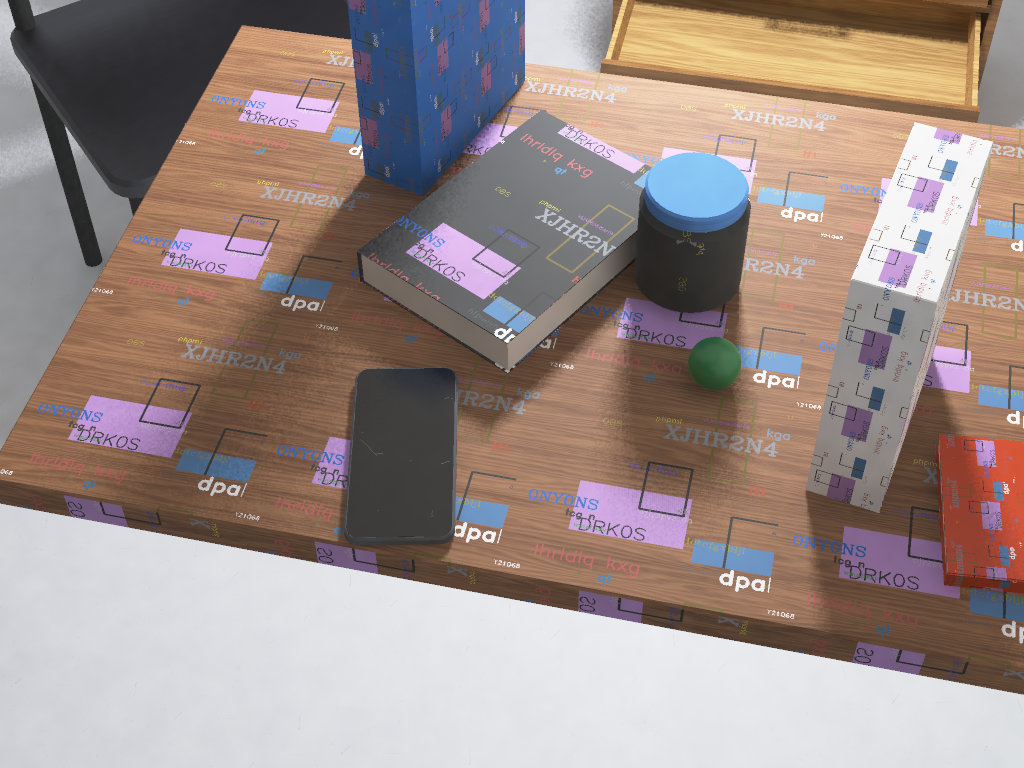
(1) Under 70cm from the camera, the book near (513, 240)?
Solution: nope
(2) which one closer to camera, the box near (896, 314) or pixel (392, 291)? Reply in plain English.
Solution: From the camera's viewpoint, the closer of the box near (896, 314) and pixel (392, 291) is the box near (896, 314).
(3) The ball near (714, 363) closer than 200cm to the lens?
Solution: yep
